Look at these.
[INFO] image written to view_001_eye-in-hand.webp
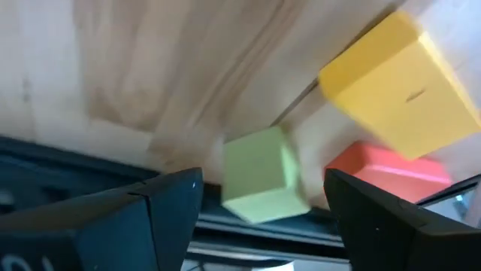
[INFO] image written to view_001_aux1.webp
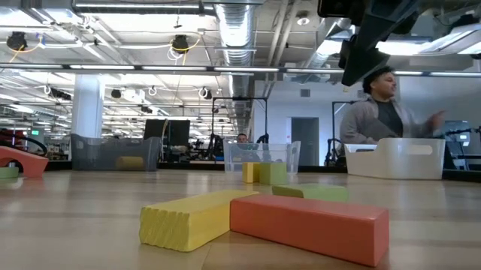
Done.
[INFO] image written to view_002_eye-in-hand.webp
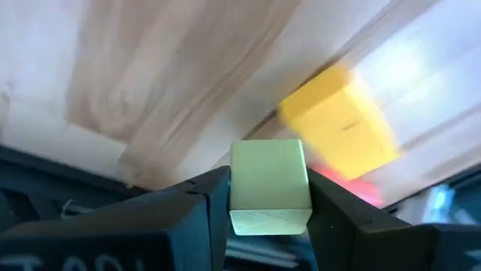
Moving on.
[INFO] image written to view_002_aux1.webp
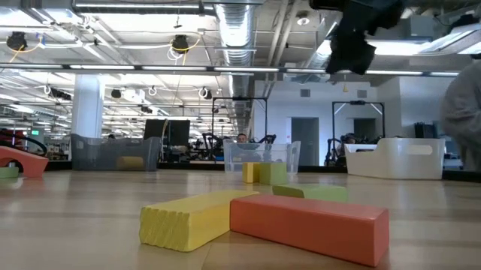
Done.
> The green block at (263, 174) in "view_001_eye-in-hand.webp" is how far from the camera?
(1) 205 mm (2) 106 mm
2
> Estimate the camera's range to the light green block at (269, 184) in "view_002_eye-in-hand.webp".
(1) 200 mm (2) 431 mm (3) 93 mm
3
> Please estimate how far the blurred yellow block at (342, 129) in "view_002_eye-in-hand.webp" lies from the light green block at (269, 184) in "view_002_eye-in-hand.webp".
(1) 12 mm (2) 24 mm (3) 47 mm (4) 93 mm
3
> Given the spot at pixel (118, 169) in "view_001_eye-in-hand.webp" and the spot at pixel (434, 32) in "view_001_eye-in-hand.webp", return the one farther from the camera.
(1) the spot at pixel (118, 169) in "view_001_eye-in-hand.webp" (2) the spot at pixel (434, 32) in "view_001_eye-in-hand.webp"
1
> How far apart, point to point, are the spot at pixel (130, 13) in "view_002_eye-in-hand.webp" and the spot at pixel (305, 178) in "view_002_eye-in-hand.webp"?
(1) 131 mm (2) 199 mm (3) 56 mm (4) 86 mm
4
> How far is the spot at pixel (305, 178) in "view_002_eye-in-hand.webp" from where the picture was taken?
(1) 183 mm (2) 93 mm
2
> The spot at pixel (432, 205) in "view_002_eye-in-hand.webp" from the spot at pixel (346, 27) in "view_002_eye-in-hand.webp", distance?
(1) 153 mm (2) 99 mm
1
